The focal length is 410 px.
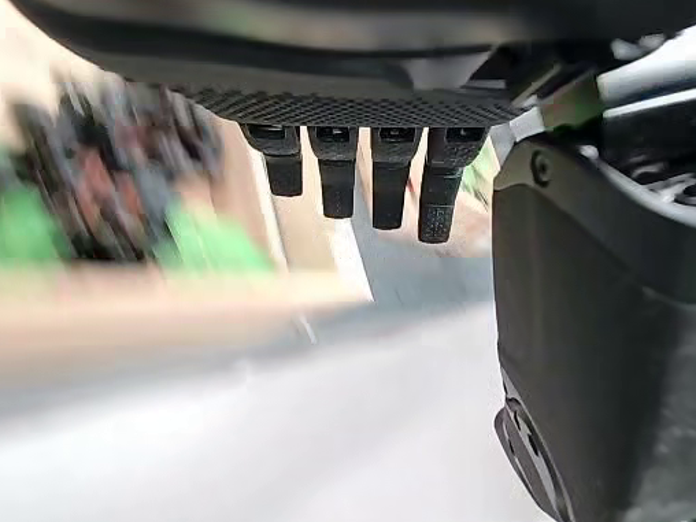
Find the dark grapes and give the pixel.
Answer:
(103, 167)

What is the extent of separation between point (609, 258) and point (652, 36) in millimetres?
26

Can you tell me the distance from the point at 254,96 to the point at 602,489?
89 millimetres

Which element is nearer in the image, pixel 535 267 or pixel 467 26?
pixel 467 26

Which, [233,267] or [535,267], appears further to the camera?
[233,267]

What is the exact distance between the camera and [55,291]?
161mm

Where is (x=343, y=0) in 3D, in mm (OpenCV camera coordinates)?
(-1, -28, 43)

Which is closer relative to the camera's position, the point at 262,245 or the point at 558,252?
the point at 558,252

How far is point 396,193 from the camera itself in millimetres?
165

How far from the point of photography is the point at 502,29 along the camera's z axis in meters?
0.046

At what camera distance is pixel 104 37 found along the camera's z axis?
0.162 feet

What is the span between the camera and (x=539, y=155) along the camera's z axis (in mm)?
63

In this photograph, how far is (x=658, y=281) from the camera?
0.151 ft

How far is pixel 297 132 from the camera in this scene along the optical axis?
126mm

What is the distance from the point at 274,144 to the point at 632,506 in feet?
0.381

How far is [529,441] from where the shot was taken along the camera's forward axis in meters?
0.089

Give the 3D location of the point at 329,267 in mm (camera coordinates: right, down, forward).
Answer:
(-13, 4, 295)

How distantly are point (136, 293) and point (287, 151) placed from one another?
104mm
